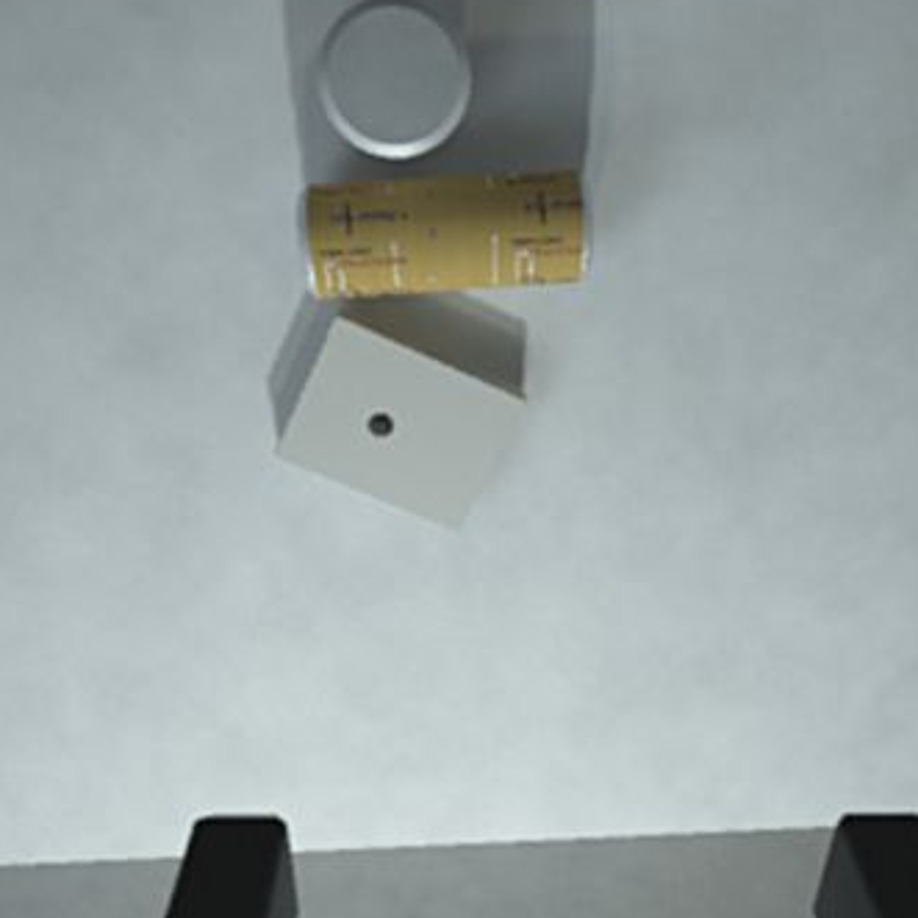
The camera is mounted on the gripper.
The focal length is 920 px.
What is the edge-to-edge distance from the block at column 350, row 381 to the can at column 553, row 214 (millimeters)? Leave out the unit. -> 11
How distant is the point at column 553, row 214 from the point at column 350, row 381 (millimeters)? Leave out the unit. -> 133
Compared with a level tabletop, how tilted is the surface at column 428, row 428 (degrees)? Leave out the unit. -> 0
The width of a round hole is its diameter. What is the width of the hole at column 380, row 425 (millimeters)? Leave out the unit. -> 13
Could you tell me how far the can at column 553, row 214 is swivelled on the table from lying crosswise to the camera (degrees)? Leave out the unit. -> 3
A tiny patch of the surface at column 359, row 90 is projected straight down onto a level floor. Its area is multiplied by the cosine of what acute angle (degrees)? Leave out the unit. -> 0
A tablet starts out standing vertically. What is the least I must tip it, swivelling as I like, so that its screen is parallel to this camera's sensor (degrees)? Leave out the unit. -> 68
